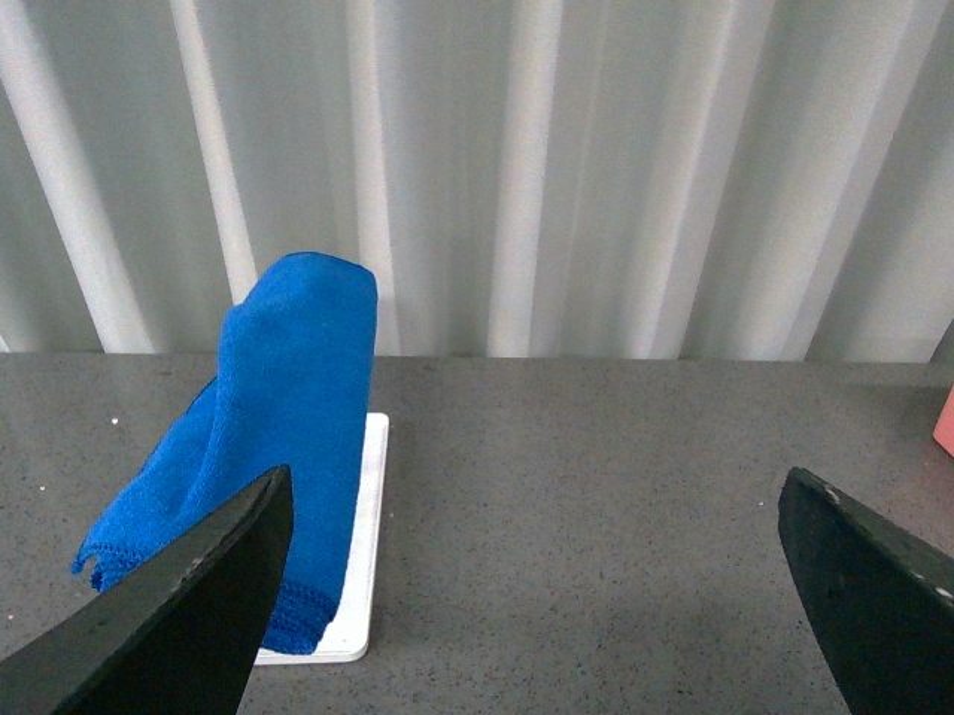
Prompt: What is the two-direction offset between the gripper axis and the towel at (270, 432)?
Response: 11.6 cm to the left / 11.6 cm down

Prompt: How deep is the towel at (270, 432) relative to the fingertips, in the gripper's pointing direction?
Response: Around 17.4 cm

